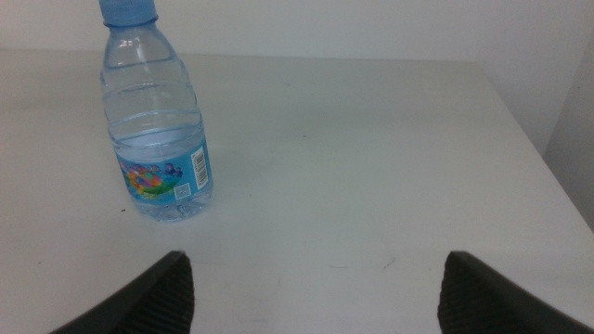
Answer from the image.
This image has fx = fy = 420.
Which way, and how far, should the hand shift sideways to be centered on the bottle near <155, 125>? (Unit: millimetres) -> 103 mm left, approximately.
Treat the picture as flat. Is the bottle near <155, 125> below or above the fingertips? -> In the picture, the bottle near <155, 125> is above the fingertips.
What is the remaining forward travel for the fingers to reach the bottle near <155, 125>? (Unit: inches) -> 7.0 in along the approach axis.
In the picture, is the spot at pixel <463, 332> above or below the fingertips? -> In the picture, the spot at pixel <463, 332> is below the fingertips.
